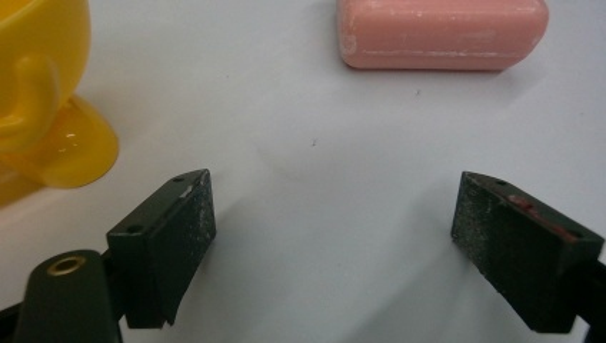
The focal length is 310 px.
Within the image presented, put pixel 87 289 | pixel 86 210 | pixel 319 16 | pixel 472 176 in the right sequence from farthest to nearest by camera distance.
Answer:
pixel 319 16
pixel 86 210
pixel 472 176
pixel 87 289

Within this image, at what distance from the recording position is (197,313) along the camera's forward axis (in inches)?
3.49

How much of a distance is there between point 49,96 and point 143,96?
5.3cm

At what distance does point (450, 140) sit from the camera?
0.388ft

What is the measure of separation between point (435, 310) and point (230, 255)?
6.3 cm

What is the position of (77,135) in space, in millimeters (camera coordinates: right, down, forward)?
(-75, -12, 103)

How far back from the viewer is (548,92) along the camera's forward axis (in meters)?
0.130

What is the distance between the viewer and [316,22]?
5.95 inches

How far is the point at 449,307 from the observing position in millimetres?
90

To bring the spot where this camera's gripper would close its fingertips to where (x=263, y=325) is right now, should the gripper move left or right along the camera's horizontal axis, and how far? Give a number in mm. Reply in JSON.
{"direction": "left", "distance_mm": 21}

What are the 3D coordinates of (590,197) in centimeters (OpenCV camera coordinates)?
(10.0, 0.9, 10.7)

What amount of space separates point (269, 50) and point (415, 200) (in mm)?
91

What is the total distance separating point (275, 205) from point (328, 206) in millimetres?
18

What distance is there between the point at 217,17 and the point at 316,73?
61 mm

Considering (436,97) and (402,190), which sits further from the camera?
(436,97)

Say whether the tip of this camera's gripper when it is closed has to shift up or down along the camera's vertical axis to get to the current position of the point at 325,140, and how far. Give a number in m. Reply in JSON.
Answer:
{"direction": "up", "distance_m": 0.019}

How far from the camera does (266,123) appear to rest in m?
0.121

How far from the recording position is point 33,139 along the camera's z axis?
79 millimetres

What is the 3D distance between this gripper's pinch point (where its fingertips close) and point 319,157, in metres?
0.013

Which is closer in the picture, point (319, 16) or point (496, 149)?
point (496, 149)

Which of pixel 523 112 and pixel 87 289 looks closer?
pixel 87 289

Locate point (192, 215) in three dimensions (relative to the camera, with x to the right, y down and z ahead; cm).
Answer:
(-2.7, 1.1, 7.6)

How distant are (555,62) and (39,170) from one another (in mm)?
210

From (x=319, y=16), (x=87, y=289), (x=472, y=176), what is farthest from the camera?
(x=319, y=16)

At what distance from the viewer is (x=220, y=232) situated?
101 mm

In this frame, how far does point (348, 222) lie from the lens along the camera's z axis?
4.03 inches

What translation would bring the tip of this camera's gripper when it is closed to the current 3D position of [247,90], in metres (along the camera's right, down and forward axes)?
(-0.033, -0.041, 0.016)
